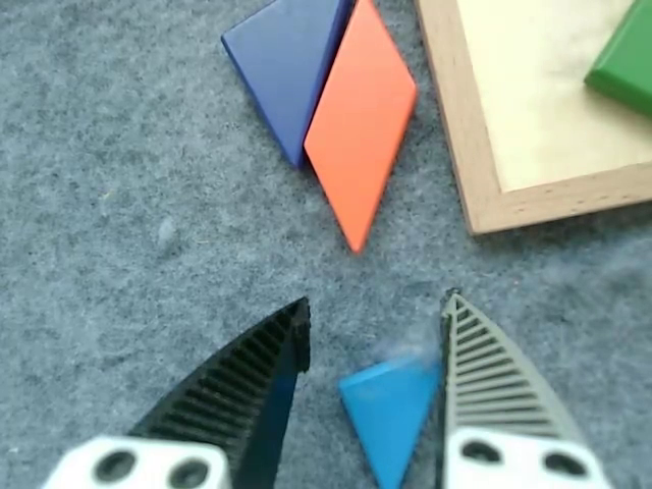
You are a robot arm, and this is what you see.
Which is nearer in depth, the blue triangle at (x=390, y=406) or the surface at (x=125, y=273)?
The blue triangle at (x=390, y=406) is closest.

